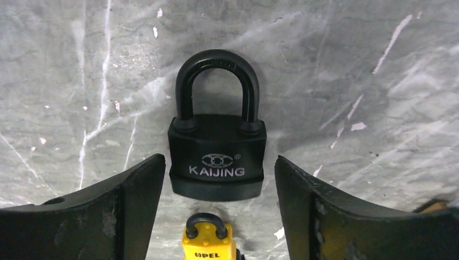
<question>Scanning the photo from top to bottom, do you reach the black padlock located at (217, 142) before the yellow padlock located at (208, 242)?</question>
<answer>yes</answer>
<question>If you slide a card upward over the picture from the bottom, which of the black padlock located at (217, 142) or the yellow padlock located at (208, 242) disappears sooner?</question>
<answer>the yellow padlock</answer>
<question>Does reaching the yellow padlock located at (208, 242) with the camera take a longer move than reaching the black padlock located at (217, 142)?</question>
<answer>yes</answer>
